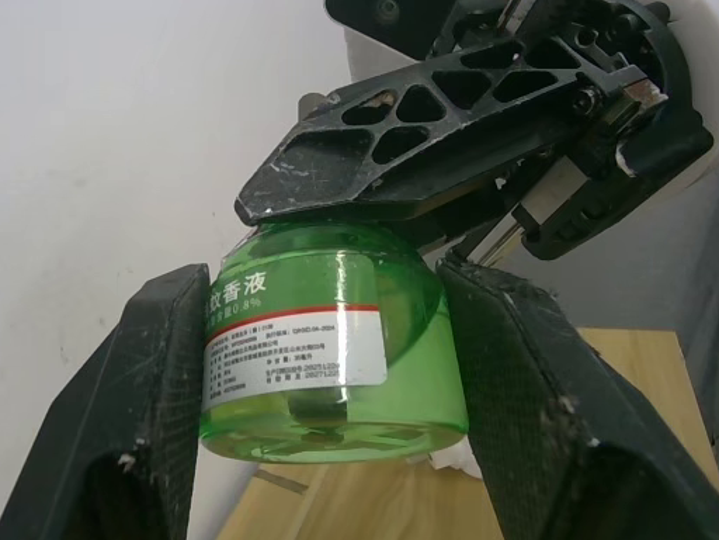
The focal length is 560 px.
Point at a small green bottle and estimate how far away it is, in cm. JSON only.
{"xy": [330, 360], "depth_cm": 7.3}
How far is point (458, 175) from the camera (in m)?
0.092
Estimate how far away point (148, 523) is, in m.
0.061
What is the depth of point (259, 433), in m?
0.078
